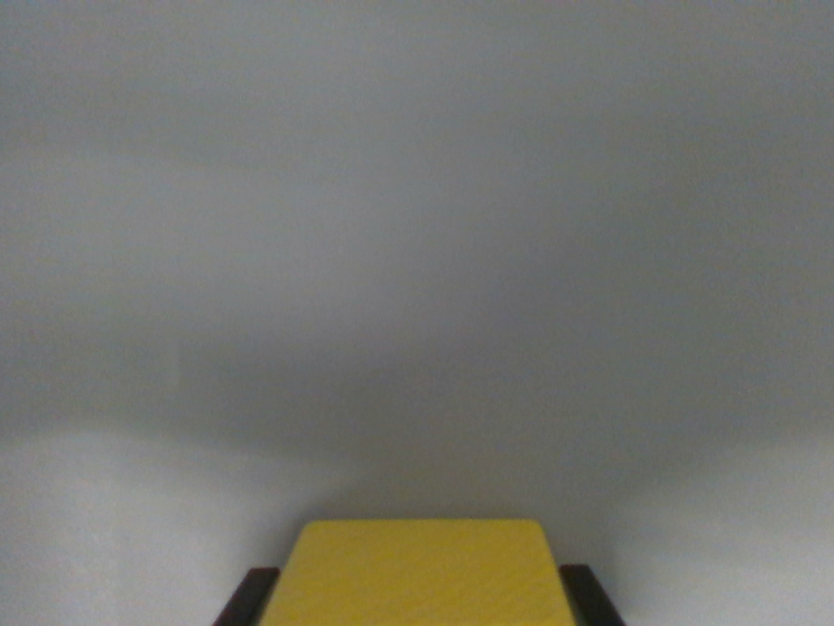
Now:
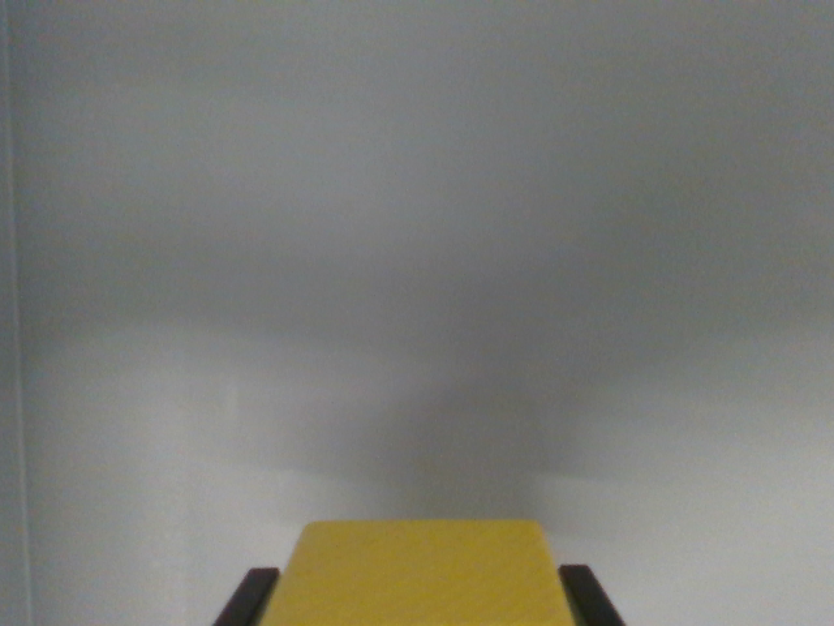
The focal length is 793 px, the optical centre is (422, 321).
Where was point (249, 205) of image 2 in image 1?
[195, 127]
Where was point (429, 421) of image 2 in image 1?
[417, 398]
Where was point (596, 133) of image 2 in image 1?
[626, 38]
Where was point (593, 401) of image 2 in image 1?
[619, 373]
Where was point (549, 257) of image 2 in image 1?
[566, 194]
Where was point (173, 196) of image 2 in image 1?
[101, 115]
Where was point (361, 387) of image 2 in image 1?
[334, 356]
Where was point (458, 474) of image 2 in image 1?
[452, 462]
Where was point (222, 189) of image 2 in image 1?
[161, 107]
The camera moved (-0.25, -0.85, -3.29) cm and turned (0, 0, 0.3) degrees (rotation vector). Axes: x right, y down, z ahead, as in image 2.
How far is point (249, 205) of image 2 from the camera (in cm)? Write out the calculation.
Match in image 1: (195, 127)
Lens distortion: small
Without the rotation = (195, 127) rotated by (0, 0, -0.3) degrees = (194, 128)
Parallax in y = 128 − 205 = -77 px
Pixels from centre = 128 − 321 = -193 px
Depth = (focal length × move down − pixels from centre × move ahead) / parallax = (793 × (-0.85) − (-193) × (-3.29)) / (-77) = (-674.05 − 634.97) / (-77) = -1309.02 / (-77) = 17.0 cm
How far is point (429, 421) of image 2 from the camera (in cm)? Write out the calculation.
Match in image 1: (417, 398)
Lens distortion: small
Without the rotation = (417, 398) rotated by (0, 0, -0.3) degrees = (417, 398)
Parallax in y = 398 − 421 = -23 px
Pixels from centre = 398 − 321 = 77 px
Depth = (focal length × move down − pixels from centre × move ahead) / parallax = (793 × (-0.85) − 77 × (-3.29)) / (-23) = (-674.05 − (-253.33)) / (-23) = -420.72 / (-23) = 18.3 cm
